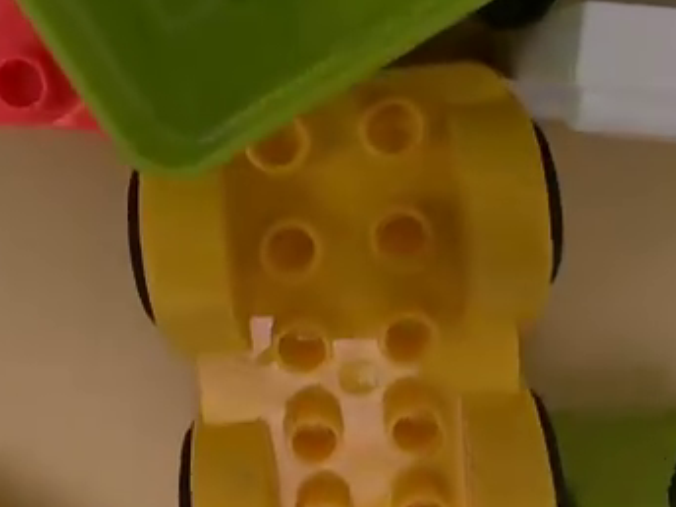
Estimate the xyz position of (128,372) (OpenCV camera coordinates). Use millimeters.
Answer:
(-40, 22, 147)

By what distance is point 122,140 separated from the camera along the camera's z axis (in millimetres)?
84

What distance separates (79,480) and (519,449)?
0.284 feet

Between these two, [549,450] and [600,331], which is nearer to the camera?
[549,450]

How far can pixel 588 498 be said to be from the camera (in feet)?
0.425

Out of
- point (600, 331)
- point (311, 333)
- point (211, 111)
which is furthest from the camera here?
point (600, 331)

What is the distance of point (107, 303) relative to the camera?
0.465 feet

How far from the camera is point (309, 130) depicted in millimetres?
107

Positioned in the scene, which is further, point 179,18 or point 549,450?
point 549,450

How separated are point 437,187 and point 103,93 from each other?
48 mm

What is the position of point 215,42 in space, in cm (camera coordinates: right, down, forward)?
(-1.6, -2.7, 9.6)

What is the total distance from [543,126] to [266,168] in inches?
2.13

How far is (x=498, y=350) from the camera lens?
0.120 meters

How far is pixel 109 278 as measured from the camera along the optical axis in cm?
14.0

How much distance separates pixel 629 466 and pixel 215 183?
0.087 metres

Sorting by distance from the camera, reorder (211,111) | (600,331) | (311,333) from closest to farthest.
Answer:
1. (211,111)
2. (311,333)
3. (600,331)

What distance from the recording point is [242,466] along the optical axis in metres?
0.122

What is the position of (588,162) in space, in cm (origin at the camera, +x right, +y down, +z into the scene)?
(4.4, -1.6, 13.6)

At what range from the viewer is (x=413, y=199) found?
0.110 meters

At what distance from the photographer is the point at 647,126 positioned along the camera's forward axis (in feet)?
0.299

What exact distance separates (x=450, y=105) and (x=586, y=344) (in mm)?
63

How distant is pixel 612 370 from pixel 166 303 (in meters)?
0.089
